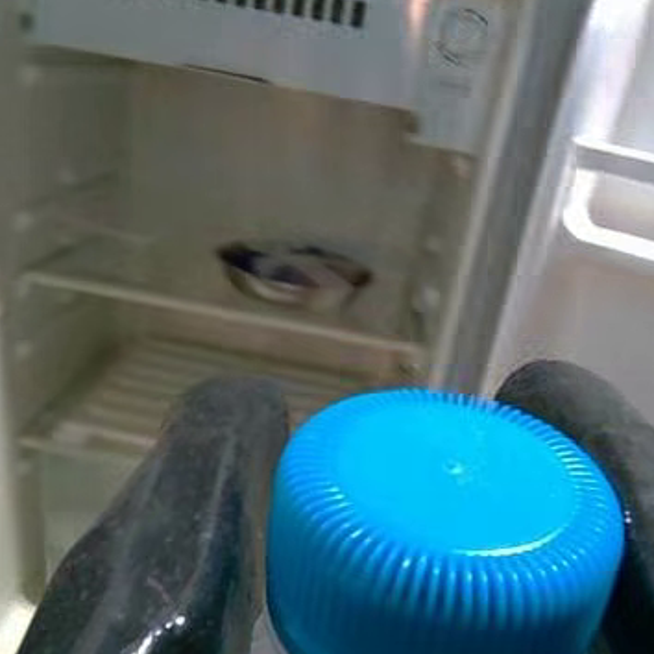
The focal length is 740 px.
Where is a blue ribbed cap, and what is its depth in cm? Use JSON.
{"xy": [448, 558], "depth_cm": 6.0}
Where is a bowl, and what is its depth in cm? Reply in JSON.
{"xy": [292, 270], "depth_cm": 77.5}
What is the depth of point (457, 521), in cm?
6.3
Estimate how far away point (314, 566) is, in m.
0.064
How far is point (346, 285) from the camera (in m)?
0.757
